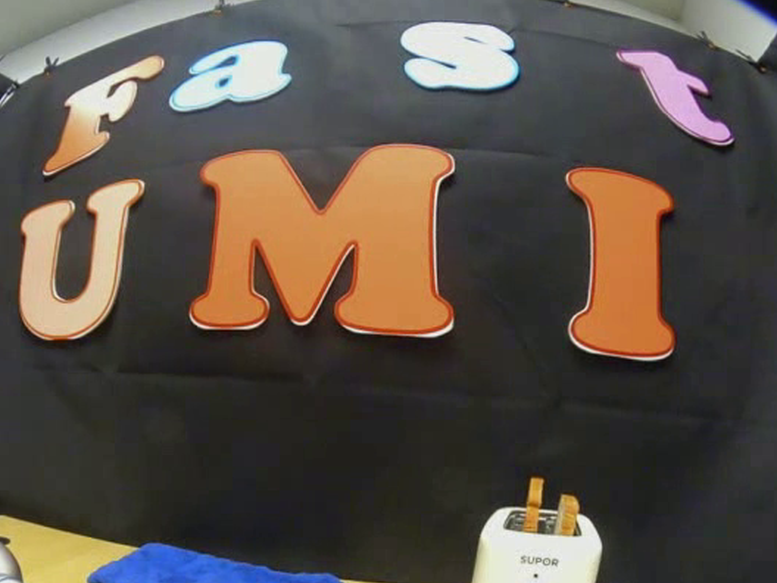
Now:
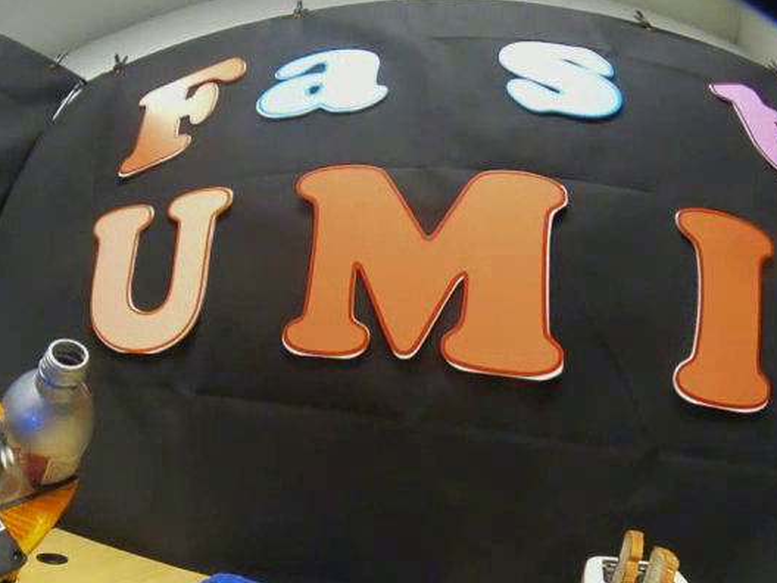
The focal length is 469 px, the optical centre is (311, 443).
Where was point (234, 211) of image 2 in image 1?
[146, 200]
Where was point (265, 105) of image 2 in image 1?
[177, 99]
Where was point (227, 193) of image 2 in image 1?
[139, 184]
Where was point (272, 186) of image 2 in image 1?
[181, 174]
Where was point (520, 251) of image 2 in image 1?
[407, 217]
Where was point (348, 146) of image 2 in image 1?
[251, 132]
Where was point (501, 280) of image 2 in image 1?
[388, 246]
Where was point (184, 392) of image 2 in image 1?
[107, 372]
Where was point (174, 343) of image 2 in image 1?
[94, 327]
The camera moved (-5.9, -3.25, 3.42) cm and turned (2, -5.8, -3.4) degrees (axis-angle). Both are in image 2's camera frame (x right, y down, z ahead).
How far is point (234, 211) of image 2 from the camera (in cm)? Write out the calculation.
Same point in image 1: (146, 200)
Lens distortion: too large to triangulate
Depth by eye ≈ 67.8 cm
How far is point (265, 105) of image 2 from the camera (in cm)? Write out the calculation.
Same point in image 1: (177, 99)
Lens distortion: too large to triangulate
Depth by eye ≈ 67.4 cm
